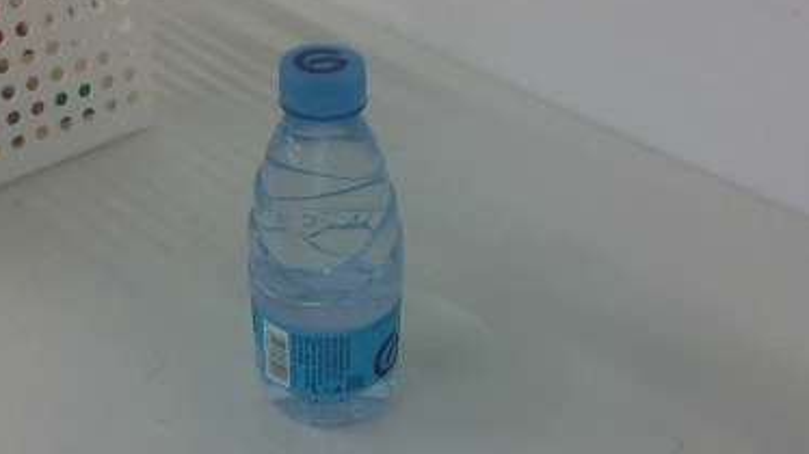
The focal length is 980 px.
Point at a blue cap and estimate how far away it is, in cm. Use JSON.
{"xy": [321, 68], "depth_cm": 34.4}
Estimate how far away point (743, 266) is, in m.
0.546
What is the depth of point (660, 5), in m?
0.592
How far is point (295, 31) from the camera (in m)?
0.746
